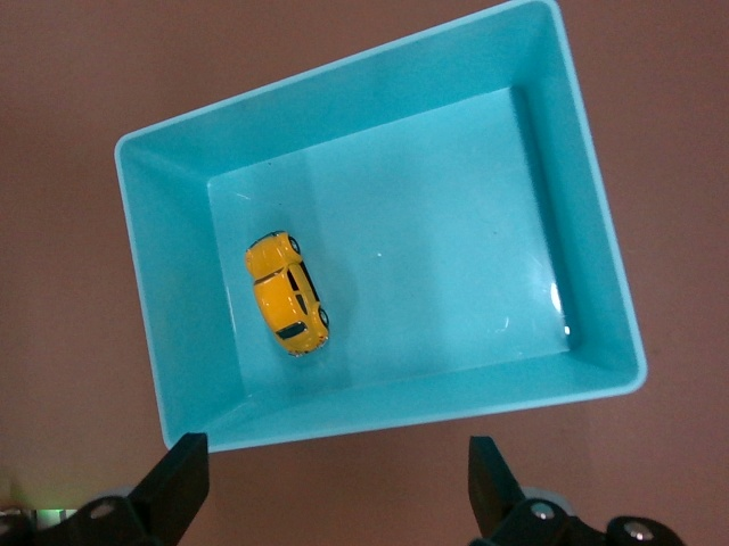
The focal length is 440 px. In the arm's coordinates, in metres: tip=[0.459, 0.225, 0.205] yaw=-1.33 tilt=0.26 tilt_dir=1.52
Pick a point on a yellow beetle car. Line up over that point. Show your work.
Yellow beetle car: pixel (285, 292)
Going straight down, the gripper lands at: (419, 347)
Offset right in the image ≈ -0.102 m
Offset up in the image ≈ 0.049 m
Image right, in the arm's axes = (cos(yaw), sin(yaw)) = (cos(-1.33), sin(-1.33)) = (0.238, -0.971)
Image up, in the arm's axes = (-sin(yaw), cos(yaw)) = (0.971, 0.238)
Move = offset right × image right + offset up × image up = -0.102 × (0.238, -0.971) + 0.049 × (0.971, 0.238) = (0.023, 0.111) m
Goal = tip + move = (0.459, 0.225) + (0.023, 0.111) = (0.482, 0.336) m
Length of the move = √(0.023² + 0.111²) = 0.113 m
Lined up already (within 0.02 m)? 0.113 ≥ 0.02, so no
